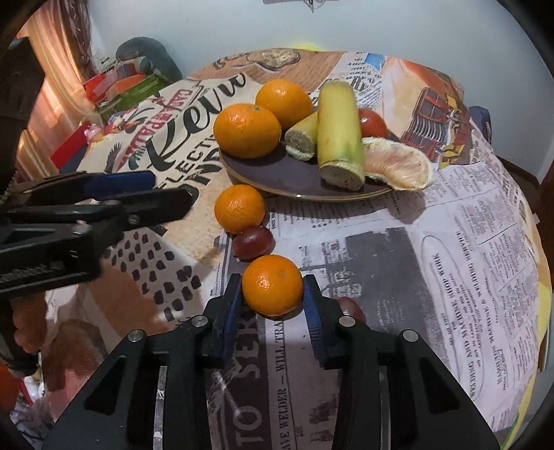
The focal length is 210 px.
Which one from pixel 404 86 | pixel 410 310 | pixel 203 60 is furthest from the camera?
pixel 203 60

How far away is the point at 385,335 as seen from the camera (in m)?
0.069

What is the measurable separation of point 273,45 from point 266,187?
4.189ft

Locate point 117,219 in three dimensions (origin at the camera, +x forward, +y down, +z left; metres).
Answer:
(0.073, -0.004, 0.064)

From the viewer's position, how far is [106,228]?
2.48 inches

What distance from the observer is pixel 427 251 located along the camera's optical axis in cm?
12.6

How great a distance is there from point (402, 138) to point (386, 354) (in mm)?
244

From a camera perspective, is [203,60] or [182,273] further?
[203,60]

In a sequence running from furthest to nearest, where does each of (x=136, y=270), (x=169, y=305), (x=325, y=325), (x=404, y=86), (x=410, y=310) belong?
(x=404, y=86) > (x=136, y=270) > (x=169, y=305) > (x=410, y=310) > (x=325, y=325)

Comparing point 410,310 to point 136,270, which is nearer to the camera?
point 410,310

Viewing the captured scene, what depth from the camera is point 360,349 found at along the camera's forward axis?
61 mm

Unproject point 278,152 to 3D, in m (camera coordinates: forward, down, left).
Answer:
(0.207, -0.078, -0.008)

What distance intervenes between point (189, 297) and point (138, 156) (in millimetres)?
230

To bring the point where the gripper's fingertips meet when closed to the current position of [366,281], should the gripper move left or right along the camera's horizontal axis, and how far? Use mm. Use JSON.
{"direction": "right", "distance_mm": 60}

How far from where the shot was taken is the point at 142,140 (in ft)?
0.932

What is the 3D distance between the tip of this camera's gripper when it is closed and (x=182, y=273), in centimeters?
6.7

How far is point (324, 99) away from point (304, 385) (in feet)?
0.710

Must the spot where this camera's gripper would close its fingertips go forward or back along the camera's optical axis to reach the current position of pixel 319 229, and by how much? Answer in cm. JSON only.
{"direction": "forward", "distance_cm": 2.0}

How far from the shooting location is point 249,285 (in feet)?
0.352

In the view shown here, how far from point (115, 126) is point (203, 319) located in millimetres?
407

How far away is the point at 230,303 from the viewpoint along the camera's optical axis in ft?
0.302

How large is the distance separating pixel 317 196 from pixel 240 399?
13.5 centimetres

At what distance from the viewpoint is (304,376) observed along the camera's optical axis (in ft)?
0.319

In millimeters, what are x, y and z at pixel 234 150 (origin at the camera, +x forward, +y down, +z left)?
(180, -70, 32)

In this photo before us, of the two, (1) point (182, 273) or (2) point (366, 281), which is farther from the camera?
(1) point (182, 273)

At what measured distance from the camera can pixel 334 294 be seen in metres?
0.122

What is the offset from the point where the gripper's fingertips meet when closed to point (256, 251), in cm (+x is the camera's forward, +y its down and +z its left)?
(0.9, -2.2, 1.1)
